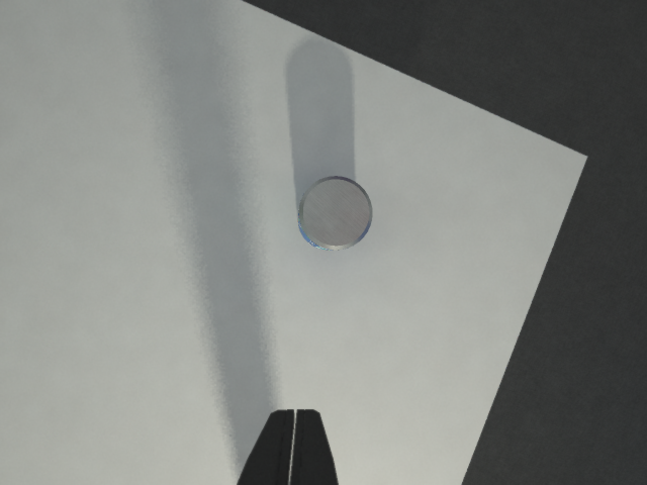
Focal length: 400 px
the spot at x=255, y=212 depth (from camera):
49.3 cm.
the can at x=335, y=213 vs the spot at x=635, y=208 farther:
The spot at x=635, y=208.
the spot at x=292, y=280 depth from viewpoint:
49.5 cm.
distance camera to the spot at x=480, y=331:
51.2 cm.
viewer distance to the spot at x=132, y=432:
47.8 cm.
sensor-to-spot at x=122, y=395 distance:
47.7 cm.
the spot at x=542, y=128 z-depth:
138.8 cm.
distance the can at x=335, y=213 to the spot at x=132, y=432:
36.5 cm.
